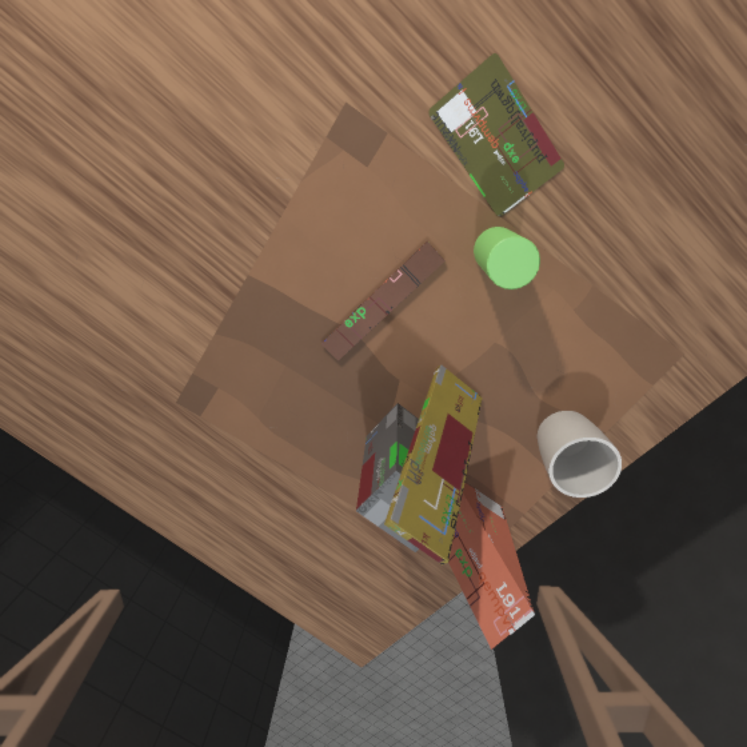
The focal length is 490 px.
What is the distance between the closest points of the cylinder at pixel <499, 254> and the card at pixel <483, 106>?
0.7 cm

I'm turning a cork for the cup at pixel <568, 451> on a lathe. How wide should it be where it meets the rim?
4.7 cm

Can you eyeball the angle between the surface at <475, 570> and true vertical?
27°

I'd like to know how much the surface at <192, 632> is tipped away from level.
90°

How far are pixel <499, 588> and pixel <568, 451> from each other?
12.8 cm

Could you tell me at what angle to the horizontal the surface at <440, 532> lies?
67°

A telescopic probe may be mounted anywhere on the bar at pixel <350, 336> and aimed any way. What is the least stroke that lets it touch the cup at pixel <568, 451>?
15.3 cm

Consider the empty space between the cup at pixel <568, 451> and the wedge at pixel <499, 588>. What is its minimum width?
6.1 cm

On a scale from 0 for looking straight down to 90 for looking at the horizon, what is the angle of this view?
22°

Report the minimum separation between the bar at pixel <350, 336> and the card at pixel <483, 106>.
4.7 cm

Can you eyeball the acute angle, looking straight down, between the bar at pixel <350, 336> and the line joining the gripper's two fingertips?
44°

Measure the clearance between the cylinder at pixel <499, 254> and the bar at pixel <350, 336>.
2.1 cm

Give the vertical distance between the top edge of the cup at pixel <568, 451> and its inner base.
4.8 cm

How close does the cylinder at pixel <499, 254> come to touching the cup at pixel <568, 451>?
12.4 cm

